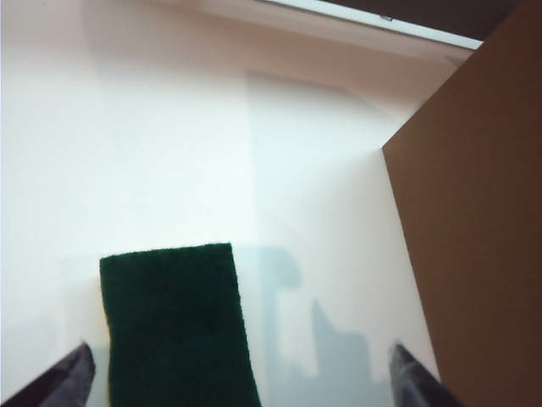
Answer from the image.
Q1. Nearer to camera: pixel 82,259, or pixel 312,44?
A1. It looks like pixel 82,259 is nearer.

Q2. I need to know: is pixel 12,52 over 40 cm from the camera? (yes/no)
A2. No.

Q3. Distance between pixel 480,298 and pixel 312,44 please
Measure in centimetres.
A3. It's about 27.0 cm.

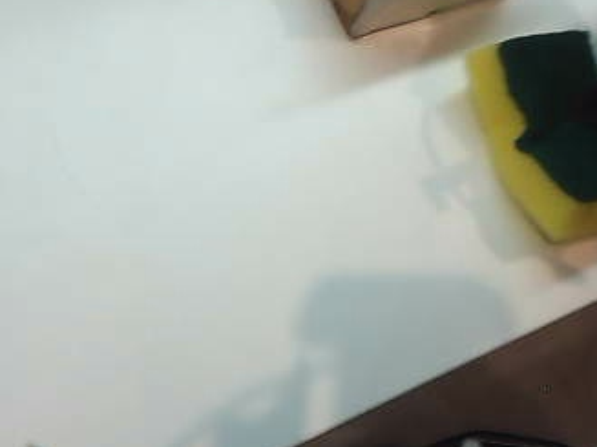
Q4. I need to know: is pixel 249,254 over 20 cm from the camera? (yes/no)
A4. Yes.

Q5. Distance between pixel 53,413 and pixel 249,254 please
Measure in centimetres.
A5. It's about 10.0 cm.

